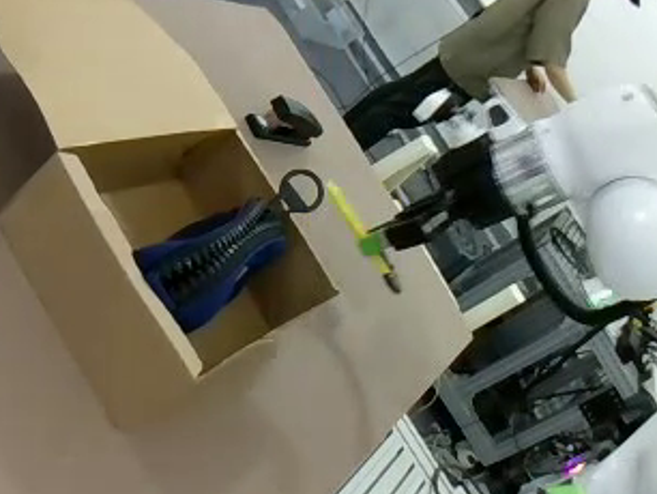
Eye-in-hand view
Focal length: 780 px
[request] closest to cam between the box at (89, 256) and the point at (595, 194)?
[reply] the box at (89, 256)
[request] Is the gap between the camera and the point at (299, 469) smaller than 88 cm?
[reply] yes
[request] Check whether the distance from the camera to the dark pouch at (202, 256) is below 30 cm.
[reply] no
